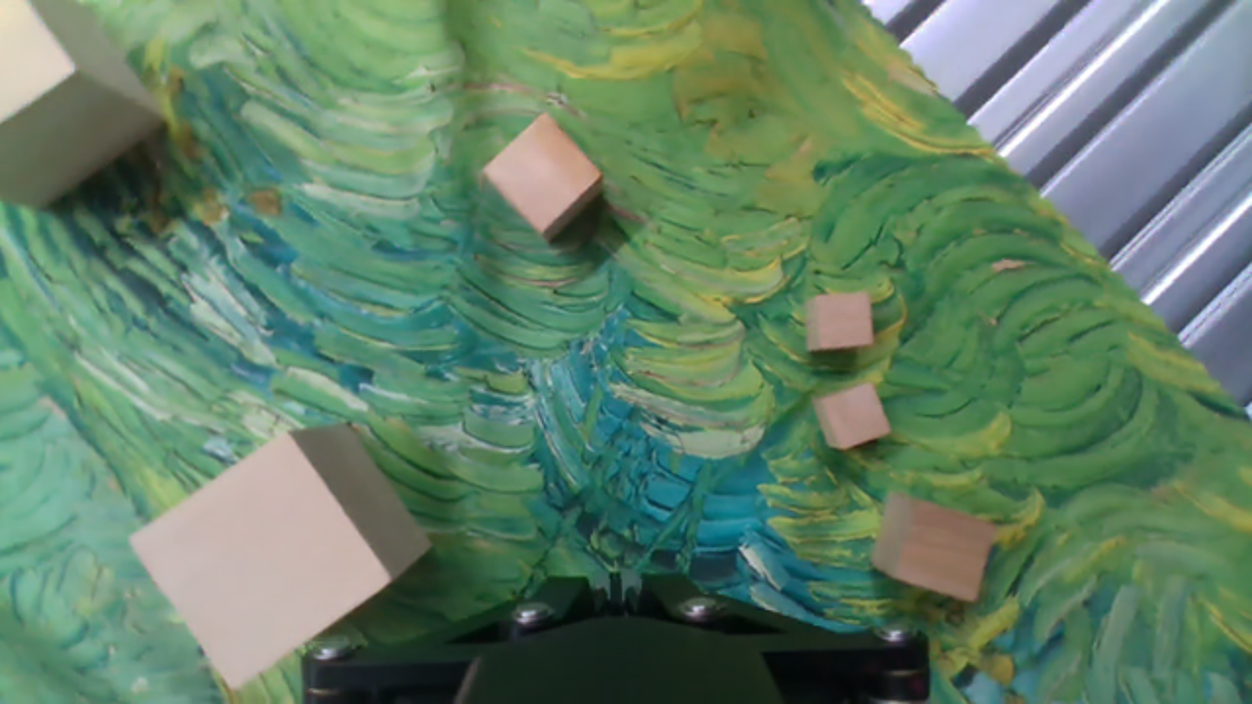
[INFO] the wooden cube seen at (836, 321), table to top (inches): 0.7
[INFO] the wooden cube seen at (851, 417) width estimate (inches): 0.9
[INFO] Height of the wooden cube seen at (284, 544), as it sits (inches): 2.2
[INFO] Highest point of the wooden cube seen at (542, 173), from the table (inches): 1.2
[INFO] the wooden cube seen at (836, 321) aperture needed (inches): 0.9
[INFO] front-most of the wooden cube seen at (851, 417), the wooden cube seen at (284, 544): wooden cube seen at (284, 544)
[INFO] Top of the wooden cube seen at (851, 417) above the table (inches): 0.7
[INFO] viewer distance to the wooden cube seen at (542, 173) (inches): 12.2
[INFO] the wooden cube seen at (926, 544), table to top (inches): 1.1
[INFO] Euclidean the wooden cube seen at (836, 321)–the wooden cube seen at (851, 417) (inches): 1.4
